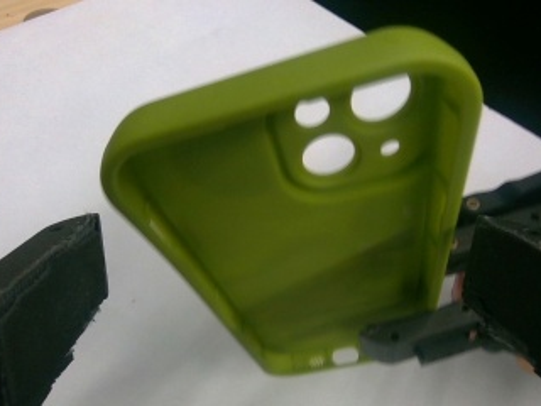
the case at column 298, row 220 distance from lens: 0.111 m
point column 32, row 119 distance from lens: 0.252 m
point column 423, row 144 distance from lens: 0.098 m
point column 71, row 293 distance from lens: 0.072 m
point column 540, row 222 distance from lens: 0.150 m
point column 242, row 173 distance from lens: 0.095 m
